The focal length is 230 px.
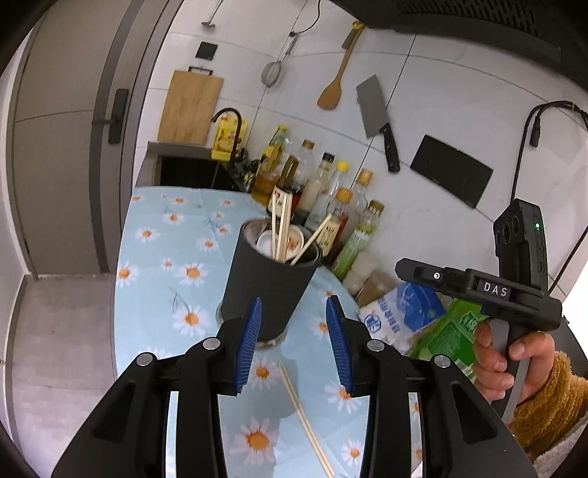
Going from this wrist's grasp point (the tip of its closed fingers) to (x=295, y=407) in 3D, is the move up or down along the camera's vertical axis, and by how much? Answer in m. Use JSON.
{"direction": "down", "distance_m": 0.183}

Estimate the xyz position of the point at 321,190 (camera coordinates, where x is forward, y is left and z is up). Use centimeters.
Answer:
(60.4, -7.1, 15.2)

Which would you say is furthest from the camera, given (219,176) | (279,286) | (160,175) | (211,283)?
(219,176)

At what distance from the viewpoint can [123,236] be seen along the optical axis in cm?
38.5

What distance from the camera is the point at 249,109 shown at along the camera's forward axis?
1.025 metres

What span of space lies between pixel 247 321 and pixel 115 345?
27.4 cm

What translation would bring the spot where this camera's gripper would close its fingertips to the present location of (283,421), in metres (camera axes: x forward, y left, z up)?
(0.100, 0.015, -0.191)

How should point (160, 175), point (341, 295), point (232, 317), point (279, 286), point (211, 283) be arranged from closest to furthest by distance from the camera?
1. point (279, 286)
2. point (232, 317)
3. point (211, 283)
4. point (341, 295)
5. point (160, 175)

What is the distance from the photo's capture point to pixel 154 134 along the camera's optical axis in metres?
0.855

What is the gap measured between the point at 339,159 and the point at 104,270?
154.1 cm

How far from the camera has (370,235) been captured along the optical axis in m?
0.502

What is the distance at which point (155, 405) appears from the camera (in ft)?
0.165

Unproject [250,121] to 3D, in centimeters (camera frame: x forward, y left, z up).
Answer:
(107.0, 24.0, 66.5)

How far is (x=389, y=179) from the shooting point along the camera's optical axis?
48.7cm

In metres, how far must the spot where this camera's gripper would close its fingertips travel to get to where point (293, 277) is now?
0.122

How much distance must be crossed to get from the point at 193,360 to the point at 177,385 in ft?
0.042

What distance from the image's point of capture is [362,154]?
54.4cm

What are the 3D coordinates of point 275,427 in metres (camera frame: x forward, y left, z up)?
(0.219, 0.025, -0.229)

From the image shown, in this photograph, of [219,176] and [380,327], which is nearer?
[380,327]

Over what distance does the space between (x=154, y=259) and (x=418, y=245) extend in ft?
1.767

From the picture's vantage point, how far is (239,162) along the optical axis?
100.0cm

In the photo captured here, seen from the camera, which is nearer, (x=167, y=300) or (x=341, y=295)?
(x=167, y=300)

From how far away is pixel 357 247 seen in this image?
1.664ft

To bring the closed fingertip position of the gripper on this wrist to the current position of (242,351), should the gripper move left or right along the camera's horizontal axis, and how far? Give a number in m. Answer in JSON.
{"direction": "left", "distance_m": 0.020}

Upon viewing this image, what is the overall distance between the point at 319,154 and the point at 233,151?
51.3 centimetres

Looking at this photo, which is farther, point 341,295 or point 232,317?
point 341,295

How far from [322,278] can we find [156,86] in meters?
1.094
